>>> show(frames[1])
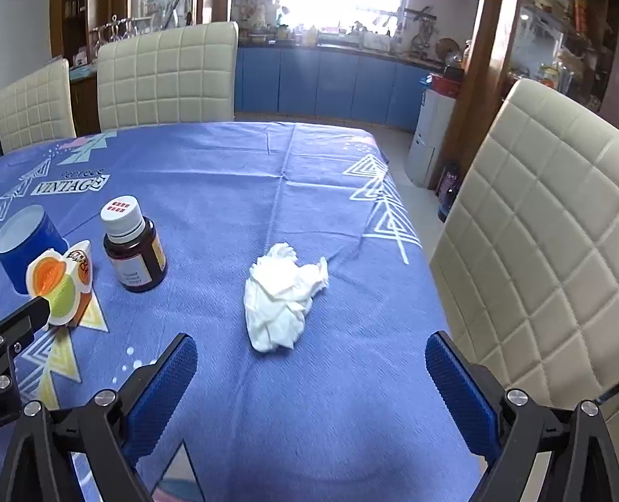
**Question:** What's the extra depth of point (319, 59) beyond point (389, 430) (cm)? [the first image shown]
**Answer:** 228.7 cm more distance.

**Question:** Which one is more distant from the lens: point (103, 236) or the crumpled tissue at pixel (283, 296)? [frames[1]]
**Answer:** Point (103, 236), it's more distant.

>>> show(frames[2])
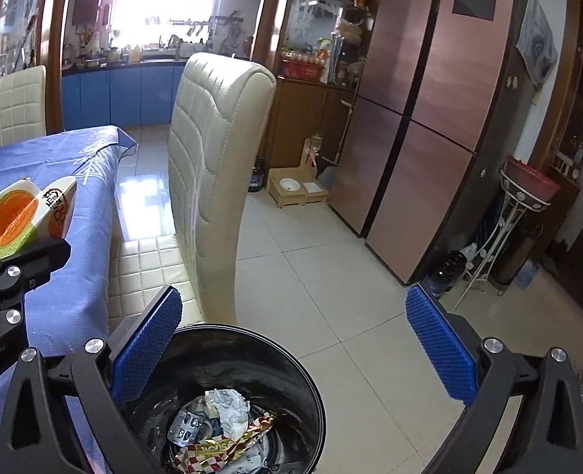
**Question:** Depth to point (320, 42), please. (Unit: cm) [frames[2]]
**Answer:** Around 160.3 cm.

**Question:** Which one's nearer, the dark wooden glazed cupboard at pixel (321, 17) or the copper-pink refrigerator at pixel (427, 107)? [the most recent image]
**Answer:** The nearer one is the copper-pink refrigerator.

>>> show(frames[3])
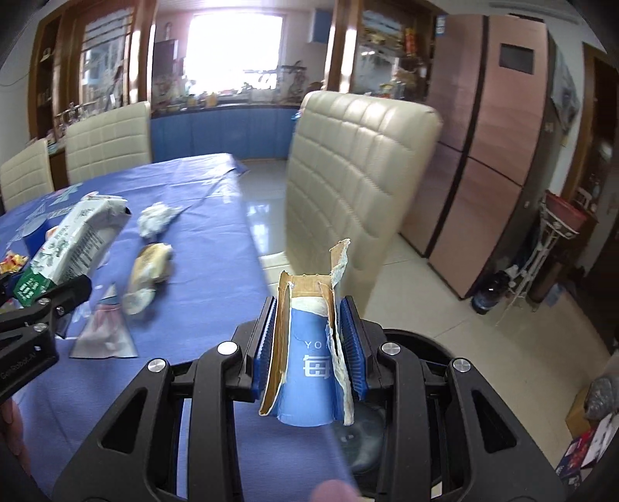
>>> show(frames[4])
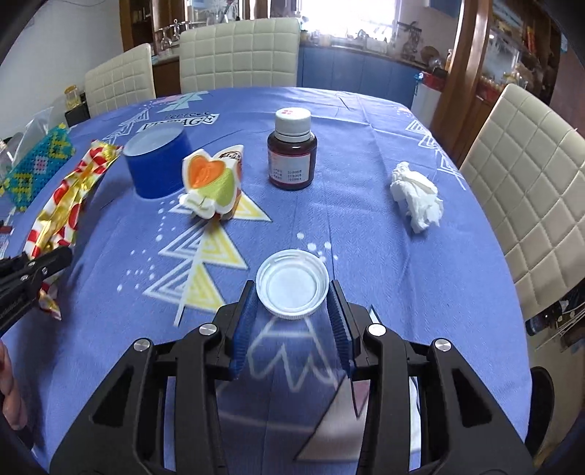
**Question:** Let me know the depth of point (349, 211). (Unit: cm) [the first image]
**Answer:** It's roughly 30.6 cm from the lens.

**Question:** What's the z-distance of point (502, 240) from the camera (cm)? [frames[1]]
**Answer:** Depth: 35.3 cm.

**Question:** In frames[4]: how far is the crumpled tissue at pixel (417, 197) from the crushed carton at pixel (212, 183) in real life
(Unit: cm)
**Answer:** Estimated: 16.2 cm.

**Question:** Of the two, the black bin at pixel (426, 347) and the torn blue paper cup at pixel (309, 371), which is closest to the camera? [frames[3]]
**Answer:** The torn blue paper cup is nearer the lens.

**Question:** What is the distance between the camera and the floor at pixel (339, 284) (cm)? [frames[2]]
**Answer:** I'd say 136.2 cm.

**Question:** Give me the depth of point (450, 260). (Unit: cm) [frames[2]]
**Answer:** About 134.2 cm.

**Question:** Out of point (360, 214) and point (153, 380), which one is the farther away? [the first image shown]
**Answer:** Point (360, 214), it's more distant.

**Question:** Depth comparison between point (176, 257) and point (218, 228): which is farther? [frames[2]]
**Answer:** Point (176, 257).

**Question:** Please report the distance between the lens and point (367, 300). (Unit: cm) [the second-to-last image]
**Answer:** The camera is 41.6 cm from point (367, 300).

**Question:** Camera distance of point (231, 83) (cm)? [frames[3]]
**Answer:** Estimated at 264.4 cm.

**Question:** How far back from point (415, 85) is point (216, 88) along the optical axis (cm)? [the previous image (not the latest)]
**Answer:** I'd say 103.7 cm.

